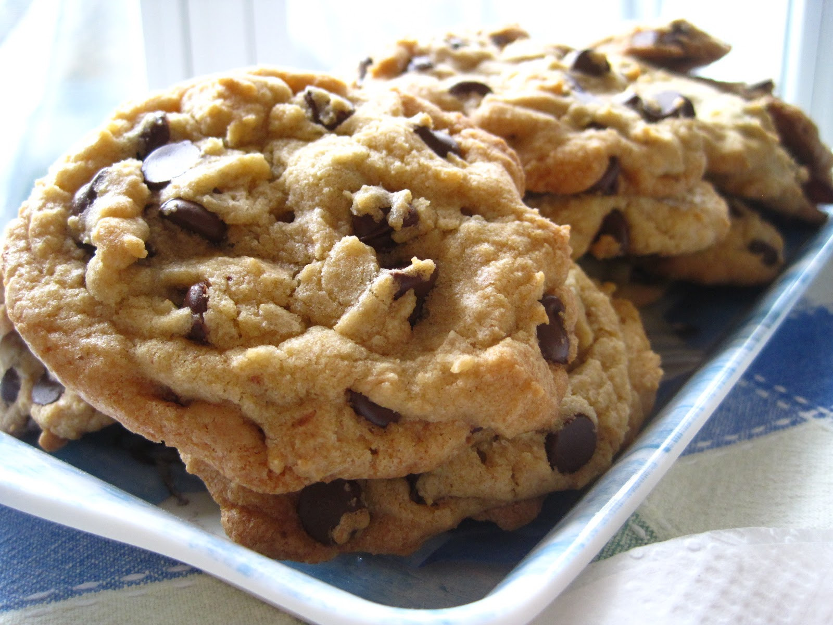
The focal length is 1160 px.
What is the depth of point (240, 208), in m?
0.189
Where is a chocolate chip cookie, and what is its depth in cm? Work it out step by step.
Location: (477, 467)
Edges: (250, 548), (660, 371)
Size in pixels = √((660 − 250)² + (548 − 371)²) = 447 px
True size ≈ 7.3 cm
Depth = focal length × true size / size in pixels = 1160 × 7.3 / 447 = 18.9 cm
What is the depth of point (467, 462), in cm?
18.9
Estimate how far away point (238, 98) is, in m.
0.203
